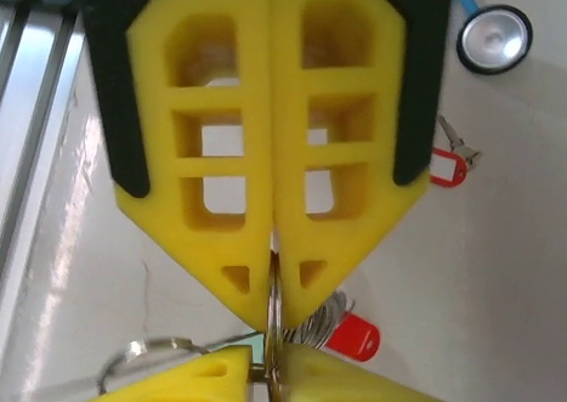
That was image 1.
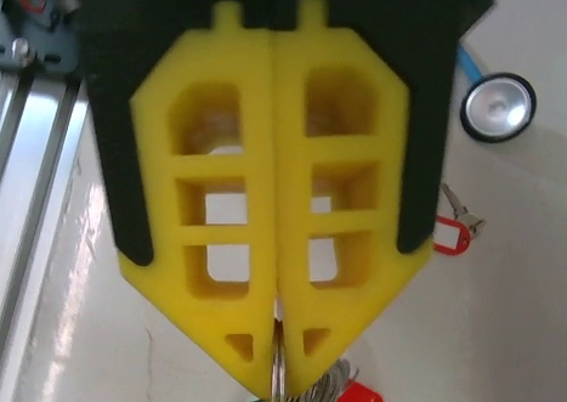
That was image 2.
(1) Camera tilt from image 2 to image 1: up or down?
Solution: down
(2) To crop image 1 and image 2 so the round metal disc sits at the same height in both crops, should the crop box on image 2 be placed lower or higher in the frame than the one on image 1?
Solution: lower
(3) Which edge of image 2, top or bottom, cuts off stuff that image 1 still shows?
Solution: bottom
